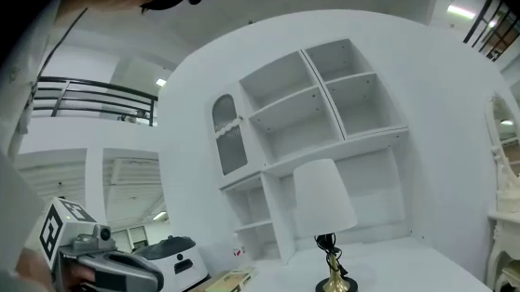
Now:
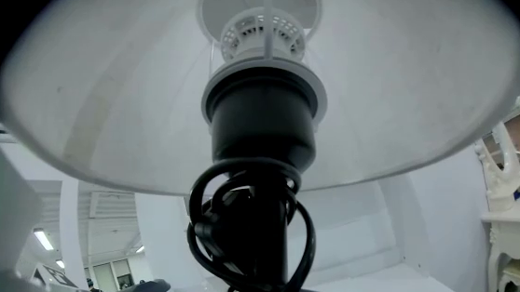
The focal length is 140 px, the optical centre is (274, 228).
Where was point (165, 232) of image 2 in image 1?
[191, 194]
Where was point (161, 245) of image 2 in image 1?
[186, 206]
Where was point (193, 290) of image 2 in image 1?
[215, 248]
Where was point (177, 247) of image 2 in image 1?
[203, 208]
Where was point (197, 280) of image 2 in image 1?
[220, 238]
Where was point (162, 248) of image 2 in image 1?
[187, 210]
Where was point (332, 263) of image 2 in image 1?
[346, 228]
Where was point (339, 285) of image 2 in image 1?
[351, 247]
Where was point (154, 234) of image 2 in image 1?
[179, 197]
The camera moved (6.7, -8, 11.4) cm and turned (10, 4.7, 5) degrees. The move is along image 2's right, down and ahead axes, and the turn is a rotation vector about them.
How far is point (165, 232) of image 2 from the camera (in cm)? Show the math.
In image 1: (191, 194)
Lens distortion: too large to triangulate
Estimated depth ≈ 115.6 cm
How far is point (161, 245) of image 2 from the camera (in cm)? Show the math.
In image 1: (186, 206)
Lens distortion: too large to triangulate
Estimated depth ≈ 119.8 cm
